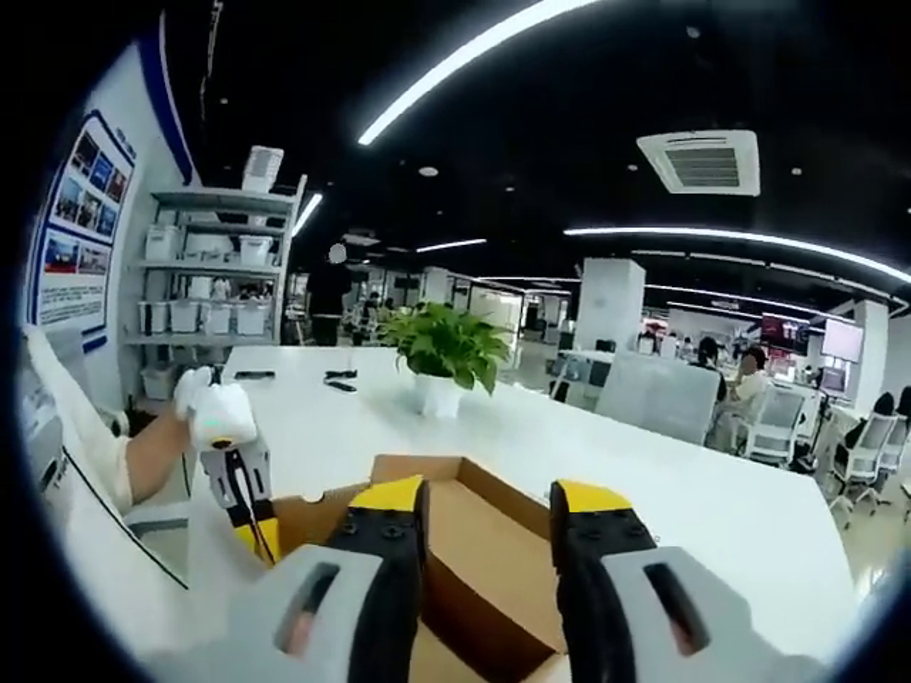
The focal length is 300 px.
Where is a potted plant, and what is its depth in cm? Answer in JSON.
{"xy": [450, 349], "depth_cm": 78.9}
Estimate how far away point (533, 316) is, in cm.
525.1
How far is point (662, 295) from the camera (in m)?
4.774
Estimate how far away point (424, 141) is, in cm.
242.7
